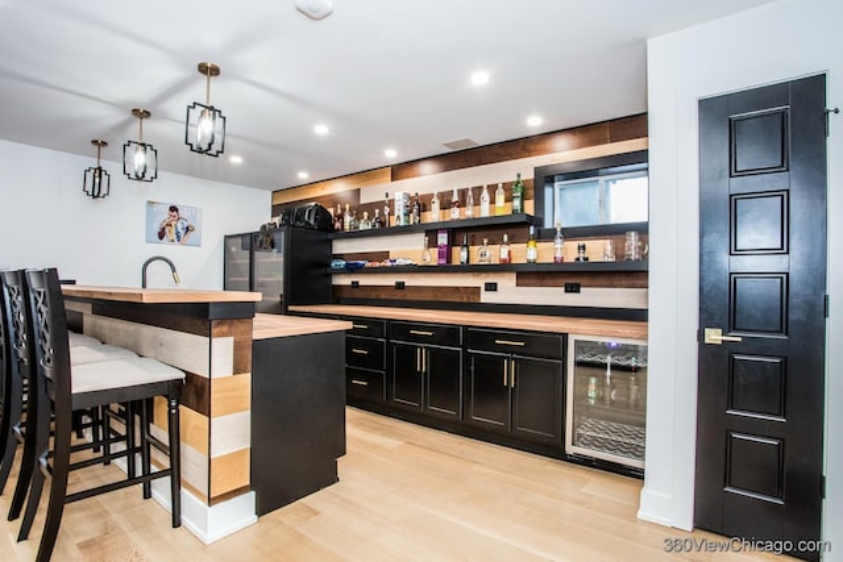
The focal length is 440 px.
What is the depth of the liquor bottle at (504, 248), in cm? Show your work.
Opposite edges: (505, 233), (505, 263)
Physical size ≈ 25.9 cm
Apparent size = 263 - 233 = 30 px
Depth = focal length * physical size / apparent size = 440 * 25.9 / 30 = 379.9 cm
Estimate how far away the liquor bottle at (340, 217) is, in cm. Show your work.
Opposite edges: (338, 203), (340, 231)
Physical size ≈ 32.5 cm
Apparent size = sqrt((340 - 338)^2 + (231 - 203)^2) = 28 px
Depth = focal length * physical size / apparent size = 440 * 32.5 / 28 = 510.7 cm
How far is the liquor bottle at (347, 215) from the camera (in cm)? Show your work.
Opposite edges: (348, 203), (347, 231)
Physical size ≈ 31.7 cm
Apparent size = sqrt((348 - 347)^2 + (231 - 203)^2) = 28 px
Depth = focal length * physical size / apparent size = 440 * 31.7 / 28 = 498.1 cm
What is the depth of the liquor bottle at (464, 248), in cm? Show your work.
Opposite edges: (464, 233), (464, 264)
Physical size ≈ 28.4 cm
Apparent size = 264 - 233 = 31 px
Depth = focal length * physical size / apparent size = 440 * 28.4 / 31 = 403.1 cm
